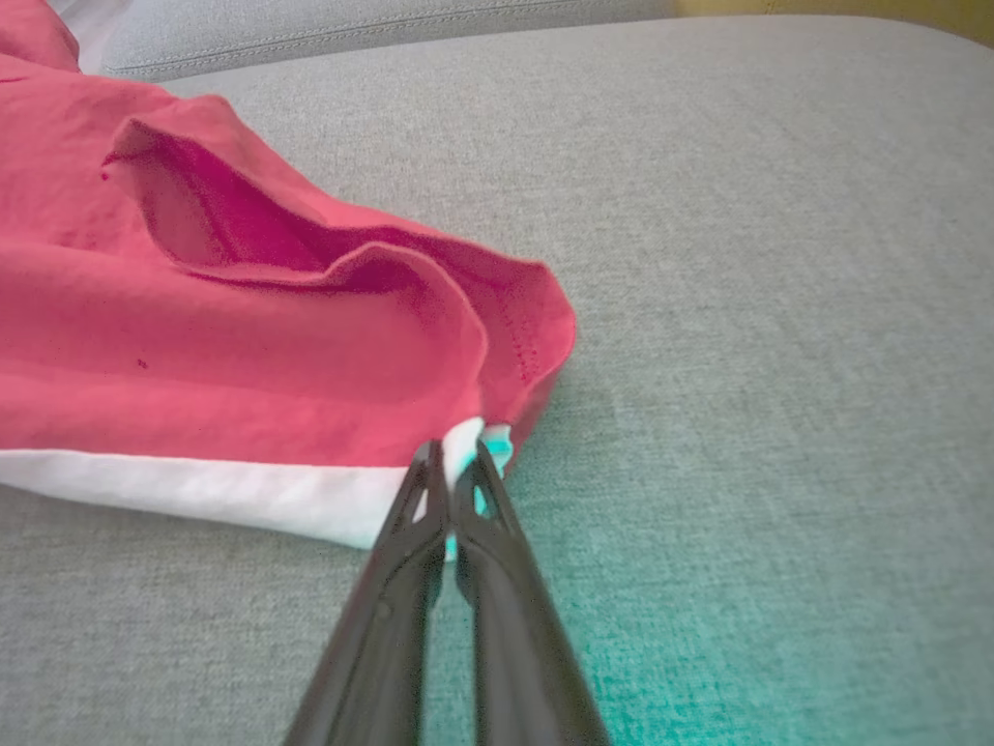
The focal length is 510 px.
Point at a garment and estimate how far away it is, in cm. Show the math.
Location: (96, 314)
Edges: (72, 497), (206, 96)
Apparent span = sqrt((206 - 72)**2 + (497 - 96)**2) = 423 px
Physical span ~ 10.6 cm
Distance from the camera = focal length * physical span / apparent span = 510 * 10.6 / 423 = 12.8 cm
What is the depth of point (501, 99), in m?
0.215
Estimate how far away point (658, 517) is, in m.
0.109
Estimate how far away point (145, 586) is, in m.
0.106
